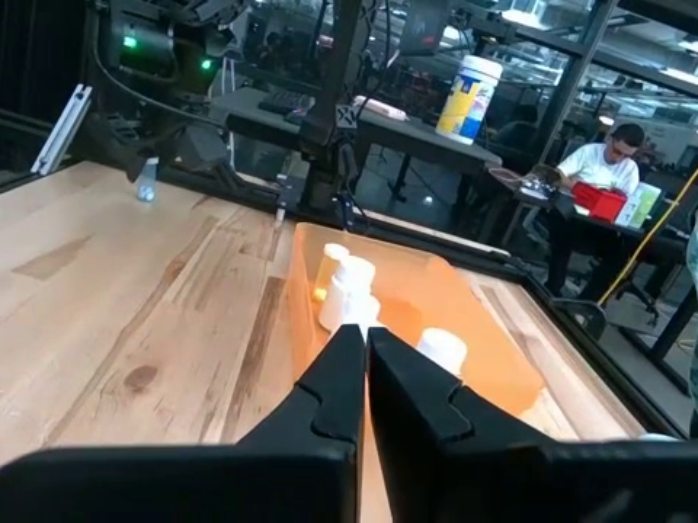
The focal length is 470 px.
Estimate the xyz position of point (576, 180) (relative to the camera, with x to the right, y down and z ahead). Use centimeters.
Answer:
(132.7, -47.2, 281.6)

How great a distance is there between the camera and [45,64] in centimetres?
205.4

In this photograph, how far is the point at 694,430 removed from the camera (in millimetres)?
294

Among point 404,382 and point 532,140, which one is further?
point 532,140

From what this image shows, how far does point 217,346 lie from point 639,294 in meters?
3.648

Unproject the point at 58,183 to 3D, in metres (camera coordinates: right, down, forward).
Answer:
(-0.374, -0.100, 0.584)

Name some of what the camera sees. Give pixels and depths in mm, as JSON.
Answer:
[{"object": "table", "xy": [186, 320], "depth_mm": 406}]

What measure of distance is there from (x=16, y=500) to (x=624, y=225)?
2.767m

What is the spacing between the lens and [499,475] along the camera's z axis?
4.4 cm

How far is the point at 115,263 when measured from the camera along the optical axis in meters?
0.453

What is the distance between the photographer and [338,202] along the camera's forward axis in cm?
77.1

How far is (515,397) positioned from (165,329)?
0.932 ft

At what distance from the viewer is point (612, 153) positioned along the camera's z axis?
2921 millimetres

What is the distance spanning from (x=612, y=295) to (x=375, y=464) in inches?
136.74

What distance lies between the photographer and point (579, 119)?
11.029 feet

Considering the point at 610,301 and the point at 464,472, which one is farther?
the point at 610,301

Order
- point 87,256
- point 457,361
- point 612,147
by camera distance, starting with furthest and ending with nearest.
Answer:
point 612,147
point 87,256
point 457,361

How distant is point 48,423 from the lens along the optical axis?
0.266 m
